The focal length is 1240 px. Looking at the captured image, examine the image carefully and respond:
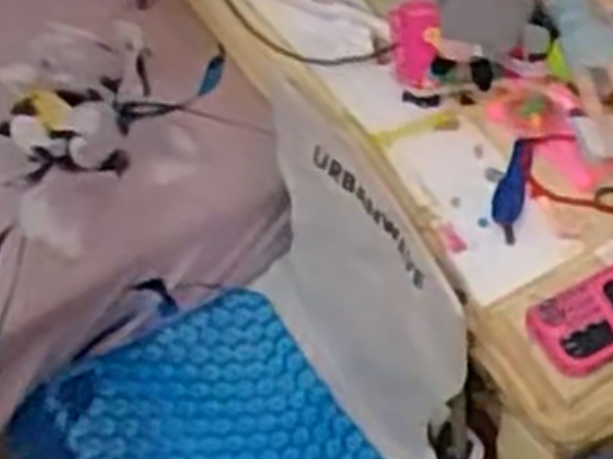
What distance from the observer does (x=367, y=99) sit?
116.9 centimetres

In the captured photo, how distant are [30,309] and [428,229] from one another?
398 millimetres

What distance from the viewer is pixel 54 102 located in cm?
131.5

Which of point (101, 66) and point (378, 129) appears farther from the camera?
point (101, 66)

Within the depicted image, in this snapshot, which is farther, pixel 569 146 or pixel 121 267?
pixel 121 267

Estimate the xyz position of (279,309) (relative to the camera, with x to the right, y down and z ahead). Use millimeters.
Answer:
(-26, 84, 1329)

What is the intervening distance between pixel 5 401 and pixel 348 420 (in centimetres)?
32.0

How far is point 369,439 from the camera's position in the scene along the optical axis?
123.4 cm

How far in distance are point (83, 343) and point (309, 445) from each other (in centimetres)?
24.0

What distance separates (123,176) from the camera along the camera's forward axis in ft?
4.145

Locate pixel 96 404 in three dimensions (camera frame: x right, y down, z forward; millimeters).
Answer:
(-201, 170, 1269)

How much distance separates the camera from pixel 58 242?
1235mm

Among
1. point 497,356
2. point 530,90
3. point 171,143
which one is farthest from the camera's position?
point 171,143

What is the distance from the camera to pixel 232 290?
1.342 metres

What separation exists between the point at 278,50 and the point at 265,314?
28.9 centimetres

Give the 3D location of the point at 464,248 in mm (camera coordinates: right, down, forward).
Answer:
(134, 16, 1050)

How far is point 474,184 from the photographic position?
3.592ft

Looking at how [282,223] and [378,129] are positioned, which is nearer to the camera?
[378,129]

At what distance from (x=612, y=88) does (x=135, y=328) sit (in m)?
0.540

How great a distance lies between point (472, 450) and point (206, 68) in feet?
1.639

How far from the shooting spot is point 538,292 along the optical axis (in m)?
1.002

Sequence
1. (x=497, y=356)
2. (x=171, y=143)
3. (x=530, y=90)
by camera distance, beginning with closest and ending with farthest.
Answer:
(x=497, y=356) → (x=530, y=90) → (x=171, y=143)

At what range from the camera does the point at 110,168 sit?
1.268 metres
